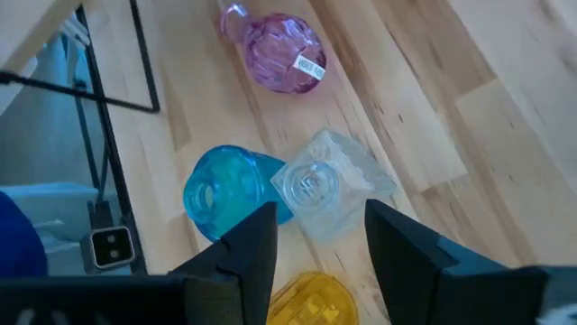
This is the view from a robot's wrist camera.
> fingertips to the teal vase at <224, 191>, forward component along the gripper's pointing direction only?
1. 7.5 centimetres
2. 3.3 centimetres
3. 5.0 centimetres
1
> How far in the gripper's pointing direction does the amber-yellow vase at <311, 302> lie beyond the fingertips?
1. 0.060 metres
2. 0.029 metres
1
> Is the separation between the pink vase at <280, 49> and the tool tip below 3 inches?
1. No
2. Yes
1
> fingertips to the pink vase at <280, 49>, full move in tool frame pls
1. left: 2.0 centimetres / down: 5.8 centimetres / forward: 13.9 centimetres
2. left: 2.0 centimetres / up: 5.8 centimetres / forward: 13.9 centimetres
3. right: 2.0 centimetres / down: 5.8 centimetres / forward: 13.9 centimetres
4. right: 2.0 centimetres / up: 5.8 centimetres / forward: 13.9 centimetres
2
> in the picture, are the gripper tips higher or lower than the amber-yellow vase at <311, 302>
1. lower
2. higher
2
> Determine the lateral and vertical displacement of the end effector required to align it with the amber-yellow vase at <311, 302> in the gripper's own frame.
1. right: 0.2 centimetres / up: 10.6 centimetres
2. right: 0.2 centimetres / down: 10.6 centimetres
2
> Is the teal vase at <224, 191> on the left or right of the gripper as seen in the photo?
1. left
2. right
1
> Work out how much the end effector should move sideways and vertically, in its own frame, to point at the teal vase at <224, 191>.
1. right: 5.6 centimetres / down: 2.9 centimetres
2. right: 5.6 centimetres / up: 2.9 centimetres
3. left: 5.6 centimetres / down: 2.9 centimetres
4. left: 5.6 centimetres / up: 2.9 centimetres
3
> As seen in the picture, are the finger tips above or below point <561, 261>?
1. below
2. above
2
